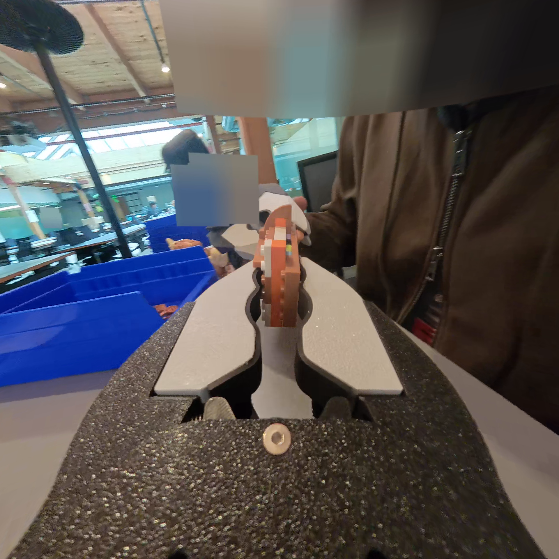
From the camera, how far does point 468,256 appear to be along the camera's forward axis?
201mm

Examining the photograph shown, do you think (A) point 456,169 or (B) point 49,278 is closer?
(A) point 456,169

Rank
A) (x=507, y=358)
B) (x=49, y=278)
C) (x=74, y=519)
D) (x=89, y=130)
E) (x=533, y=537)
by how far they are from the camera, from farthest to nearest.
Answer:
(x=89, y=130), (x=49, y=278), (x=507, y=358), (x=533, y=537), (x=74, y=519)

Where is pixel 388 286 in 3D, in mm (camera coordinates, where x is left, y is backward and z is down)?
(-144, -309, 10)

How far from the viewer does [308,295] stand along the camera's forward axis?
0.098 meters

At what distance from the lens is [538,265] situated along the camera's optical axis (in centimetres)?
16.0

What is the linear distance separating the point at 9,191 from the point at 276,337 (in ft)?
24.942

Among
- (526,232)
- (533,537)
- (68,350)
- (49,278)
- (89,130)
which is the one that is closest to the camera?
(533,537)

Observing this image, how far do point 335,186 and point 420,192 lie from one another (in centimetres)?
21.7

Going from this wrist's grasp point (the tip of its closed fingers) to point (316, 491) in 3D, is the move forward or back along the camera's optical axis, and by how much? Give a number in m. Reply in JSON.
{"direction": "back", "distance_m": 0.101}

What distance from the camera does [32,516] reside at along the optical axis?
161 mm

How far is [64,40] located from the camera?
117.2 cm

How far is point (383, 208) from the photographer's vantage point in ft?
0.950

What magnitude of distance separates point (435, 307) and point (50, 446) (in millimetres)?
393

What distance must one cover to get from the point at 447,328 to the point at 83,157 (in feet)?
5.787

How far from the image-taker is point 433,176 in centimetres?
22.9

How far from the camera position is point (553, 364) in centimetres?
16.2

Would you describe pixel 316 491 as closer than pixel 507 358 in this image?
Yes

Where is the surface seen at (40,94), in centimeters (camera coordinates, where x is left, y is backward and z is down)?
(412.6, -404.1, -318.3)

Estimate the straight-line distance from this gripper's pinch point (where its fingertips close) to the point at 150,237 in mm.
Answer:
968

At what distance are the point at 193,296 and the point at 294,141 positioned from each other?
16.989 ft

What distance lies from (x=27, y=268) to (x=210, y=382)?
2992 millimetres

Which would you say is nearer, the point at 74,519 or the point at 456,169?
the point at 74,519

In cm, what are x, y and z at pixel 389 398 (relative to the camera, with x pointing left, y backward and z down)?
(-2.9, -6.2, 3.1)

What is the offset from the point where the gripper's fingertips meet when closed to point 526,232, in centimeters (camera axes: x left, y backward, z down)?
(-17.2, -1.9, -2.3)

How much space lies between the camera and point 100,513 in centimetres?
4.0

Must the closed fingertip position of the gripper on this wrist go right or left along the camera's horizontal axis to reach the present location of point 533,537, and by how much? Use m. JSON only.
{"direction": "right", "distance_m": 0.124}
